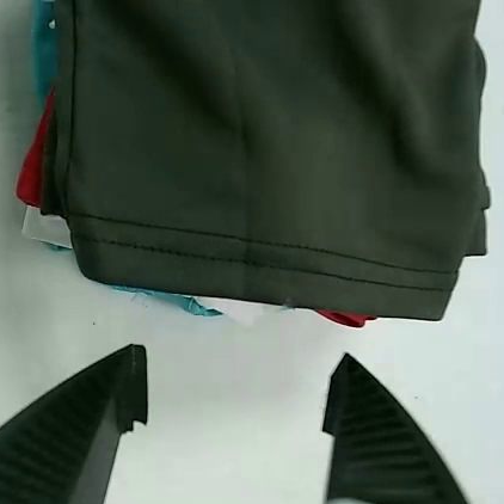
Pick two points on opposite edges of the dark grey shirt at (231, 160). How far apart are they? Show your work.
True span ≈ 14.6 cm
Edges: (42, 160), (480, 160)
Apparent span = 480 - 42 = 438 px
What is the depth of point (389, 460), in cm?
9.2
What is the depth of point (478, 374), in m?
0.267
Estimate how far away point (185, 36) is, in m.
0.149
